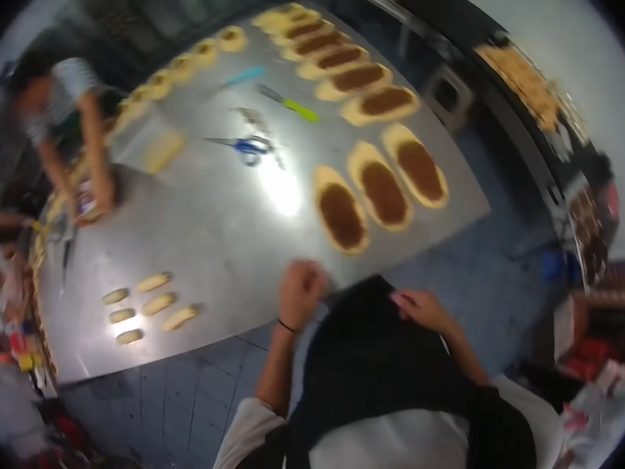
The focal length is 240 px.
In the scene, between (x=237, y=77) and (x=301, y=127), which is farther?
(x=237, y=77)

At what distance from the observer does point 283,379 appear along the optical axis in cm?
39.6

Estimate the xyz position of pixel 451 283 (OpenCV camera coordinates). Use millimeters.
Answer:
(826, 282, 1233)

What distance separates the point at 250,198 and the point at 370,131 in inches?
12.35

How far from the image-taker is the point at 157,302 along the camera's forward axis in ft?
1.700

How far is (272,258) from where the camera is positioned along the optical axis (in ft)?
1.685

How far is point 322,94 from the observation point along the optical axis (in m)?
0.529

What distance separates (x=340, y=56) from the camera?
53.9 cm

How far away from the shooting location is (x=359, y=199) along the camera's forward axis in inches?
19.22

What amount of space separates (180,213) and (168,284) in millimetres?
183

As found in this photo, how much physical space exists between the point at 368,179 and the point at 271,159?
22.5 centimetres

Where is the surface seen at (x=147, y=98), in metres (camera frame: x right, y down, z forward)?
(-0.581, -0.490, 0.599)

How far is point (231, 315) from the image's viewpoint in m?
0.504

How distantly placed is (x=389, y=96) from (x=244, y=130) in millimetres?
365

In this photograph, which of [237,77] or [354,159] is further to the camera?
[237,77]

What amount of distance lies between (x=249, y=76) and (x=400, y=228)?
579 mm

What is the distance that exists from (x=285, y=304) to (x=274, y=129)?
1.314 ft

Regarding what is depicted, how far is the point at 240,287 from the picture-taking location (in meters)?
0.506

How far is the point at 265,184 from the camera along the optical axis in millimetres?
531

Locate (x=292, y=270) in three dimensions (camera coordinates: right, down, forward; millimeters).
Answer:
(-35, 63, 412)
